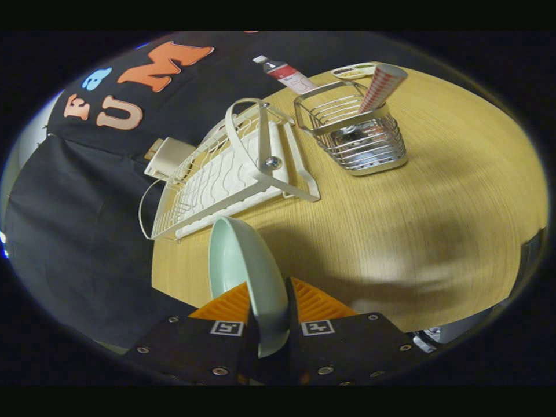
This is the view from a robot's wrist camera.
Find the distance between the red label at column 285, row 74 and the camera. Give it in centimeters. 35.5 cm
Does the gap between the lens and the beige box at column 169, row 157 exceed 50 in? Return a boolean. false
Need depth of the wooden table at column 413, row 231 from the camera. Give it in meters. 0.157 m
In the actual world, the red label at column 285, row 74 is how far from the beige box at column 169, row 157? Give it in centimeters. 52.4 cm
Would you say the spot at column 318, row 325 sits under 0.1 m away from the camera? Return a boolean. true
